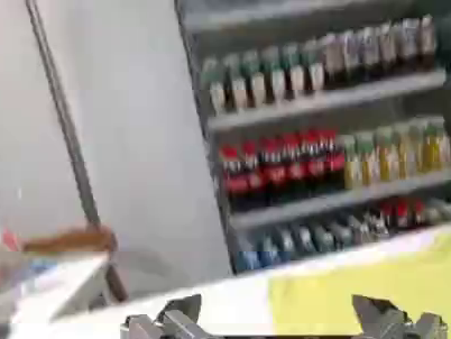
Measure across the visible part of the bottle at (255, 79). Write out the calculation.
Real size ≈ 19.3 cm
Edges: (250, 50), (260, 106)
Apparent size = √((260 − 250)² + (106 − 50)²) = 57 px
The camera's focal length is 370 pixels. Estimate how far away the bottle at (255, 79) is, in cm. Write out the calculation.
Distance = focal length × real size ÷ apparent size = 370 × 19.3 ÷ 57 = 125.3 cm
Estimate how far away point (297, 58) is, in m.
1.283
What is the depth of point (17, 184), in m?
1.801
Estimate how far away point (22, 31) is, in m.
1.628
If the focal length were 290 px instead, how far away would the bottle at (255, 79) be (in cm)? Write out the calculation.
Distance = focal length × real size ÷ apparent size = 290 × 19.3 ÷ 57 = 98.2 cm
